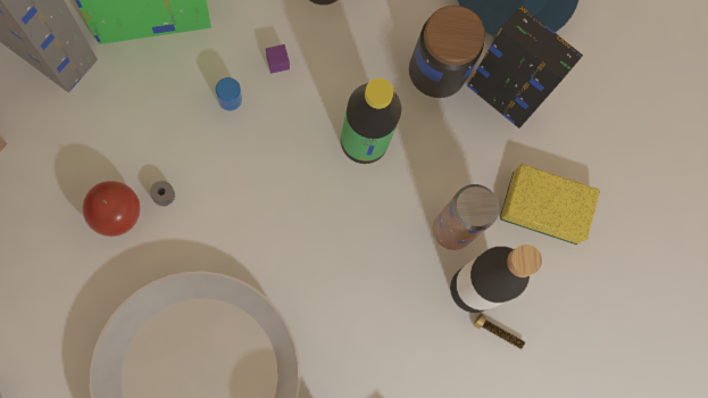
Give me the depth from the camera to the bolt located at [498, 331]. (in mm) 999
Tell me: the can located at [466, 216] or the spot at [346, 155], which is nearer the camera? can located at [466, 216]
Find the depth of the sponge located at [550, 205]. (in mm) 1018
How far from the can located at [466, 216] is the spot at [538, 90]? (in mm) 182
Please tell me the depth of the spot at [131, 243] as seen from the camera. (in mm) 1001
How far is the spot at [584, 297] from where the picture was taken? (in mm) 1031
